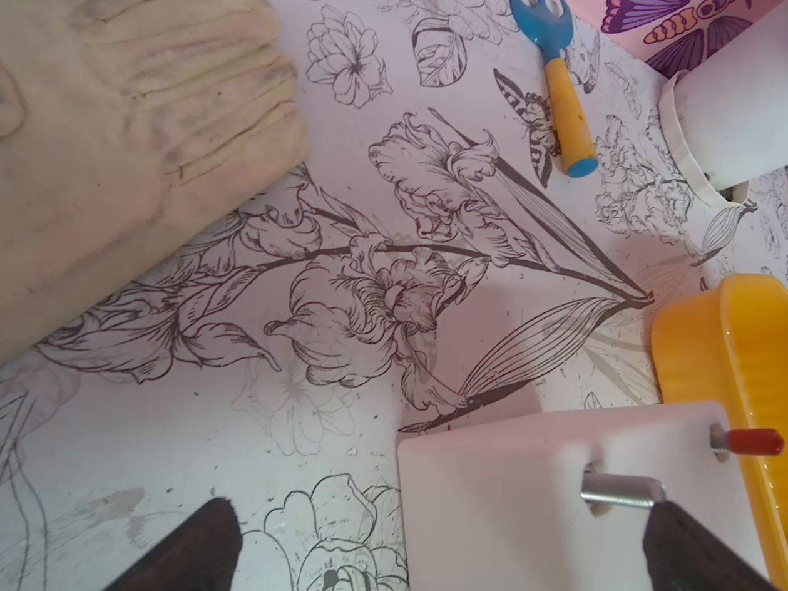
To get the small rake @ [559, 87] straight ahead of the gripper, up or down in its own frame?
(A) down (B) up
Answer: (B)
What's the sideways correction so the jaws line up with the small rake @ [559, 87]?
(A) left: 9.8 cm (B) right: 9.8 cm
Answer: (B)
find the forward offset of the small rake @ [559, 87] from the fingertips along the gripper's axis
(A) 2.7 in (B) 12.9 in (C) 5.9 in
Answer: (B)
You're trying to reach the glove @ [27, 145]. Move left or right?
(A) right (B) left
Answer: (B)
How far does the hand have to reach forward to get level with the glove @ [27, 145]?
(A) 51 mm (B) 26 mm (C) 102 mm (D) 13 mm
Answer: (C)
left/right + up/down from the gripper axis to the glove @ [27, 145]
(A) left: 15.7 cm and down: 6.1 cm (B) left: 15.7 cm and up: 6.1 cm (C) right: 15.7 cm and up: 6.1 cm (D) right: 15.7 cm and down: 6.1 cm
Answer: (B)
